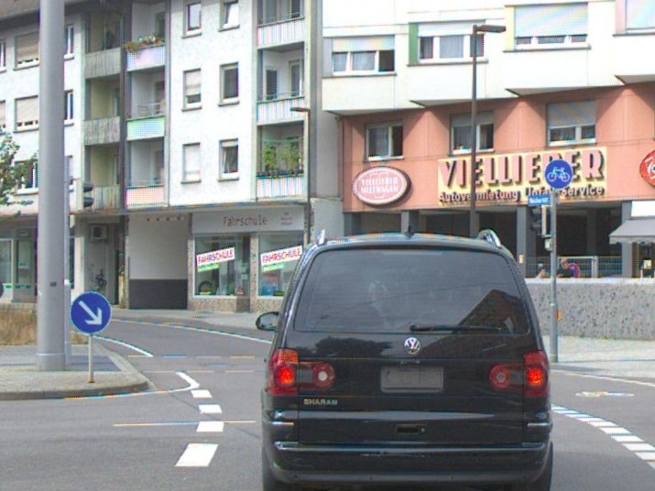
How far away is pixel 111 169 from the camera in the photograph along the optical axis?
6700cm

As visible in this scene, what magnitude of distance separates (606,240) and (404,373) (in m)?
43.4

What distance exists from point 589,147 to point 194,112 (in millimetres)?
19770

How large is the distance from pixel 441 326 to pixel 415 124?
44177 millimetres

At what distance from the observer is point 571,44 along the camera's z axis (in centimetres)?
4531

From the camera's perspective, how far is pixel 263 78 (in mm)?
56959

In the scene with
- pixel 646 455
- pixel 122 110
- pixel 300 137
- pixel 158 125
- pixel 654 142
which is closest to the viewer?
pixel 646 455

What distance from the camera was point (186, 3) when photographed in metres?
60.7

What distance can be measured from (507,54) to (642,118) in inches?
187

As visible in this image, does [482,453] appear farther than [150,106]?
No

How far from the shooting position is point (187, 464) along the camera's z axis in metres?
11.8

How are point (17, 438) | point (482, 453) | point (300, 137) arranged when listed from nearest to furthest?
point (482, 453) < point (17, 438) < point (300, 137)

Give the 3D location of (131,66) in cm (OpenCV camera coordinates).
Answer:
(-821, -720, 6381)

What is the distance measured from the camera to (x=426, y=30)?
49.3 meters

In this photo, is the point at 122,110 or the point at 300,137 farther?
the point at 122,110

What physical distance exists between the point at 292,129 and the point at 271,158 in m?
1.50

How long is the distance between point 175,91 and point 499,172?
17.5 meters

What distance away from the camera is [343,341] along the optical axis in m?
8.08

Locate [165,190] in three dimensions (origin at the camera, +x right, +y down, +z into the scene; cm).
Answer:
(-657, -213, 6168)

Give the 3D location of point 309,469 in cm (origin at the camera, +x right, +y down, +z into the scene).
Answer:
(-9, 115, 802)

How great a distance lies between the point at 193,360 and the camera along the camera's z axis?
29.2 meters

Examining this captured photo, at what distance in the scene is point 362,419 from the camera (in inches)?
310

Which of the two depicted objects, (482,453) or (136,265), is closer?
(482,453)
